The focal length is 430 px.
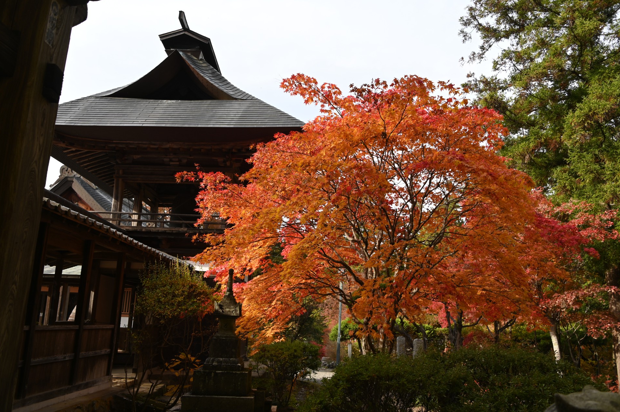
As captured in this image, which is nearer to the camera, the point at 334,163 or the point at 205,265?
the point at 334,163

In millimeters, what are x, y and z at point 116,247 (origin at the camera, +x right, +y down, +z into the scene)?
(-4070, 874, 9090)

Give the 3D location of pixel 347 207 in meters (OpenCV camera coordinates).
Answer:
(0.69, 0.03, 7.93)

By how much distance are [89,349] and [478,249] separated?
7.67m

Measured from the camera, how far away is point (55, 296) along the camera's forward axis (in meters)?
9.91

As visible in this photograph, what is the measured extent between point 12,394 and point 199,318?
265 inches

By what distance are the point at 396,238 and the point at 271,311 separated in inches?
111

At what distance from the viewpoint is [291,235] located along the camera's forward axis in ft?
28.3

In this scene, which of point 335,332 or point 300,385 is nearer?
point 300,385

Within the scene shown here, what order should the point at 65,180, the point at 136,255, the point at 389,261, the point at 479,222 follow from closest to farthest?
the point at 389,261 → the point at 479,222 → the point at 136,255 → the point at 65,180

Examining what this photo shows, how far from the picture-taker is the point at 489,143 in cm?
742

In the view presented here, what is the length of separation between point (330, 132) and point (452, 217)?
3.12 m

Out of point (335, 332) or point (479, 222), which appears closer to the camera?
point (479, 222)

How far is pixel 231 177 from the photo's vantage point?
13748 mm

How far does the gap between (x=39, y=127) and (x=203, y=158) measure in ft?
38.9

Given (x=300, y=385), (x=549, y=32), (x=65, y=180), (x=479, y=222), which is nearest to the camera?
(x=479, y=222)

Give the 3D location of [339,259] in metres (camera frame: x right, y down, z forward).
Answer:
(0.63, 1.15, 9.33)

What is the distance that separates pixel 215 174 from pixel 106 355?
15.1ft

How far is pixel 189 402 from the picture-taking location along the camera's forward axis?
592 centimetres

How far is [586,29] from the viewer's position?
13.3 meters

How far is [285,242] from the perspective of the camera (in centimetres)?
917

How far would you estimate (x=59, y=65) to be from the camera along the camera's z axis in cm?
247

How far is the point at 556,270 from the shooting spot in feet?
29.5
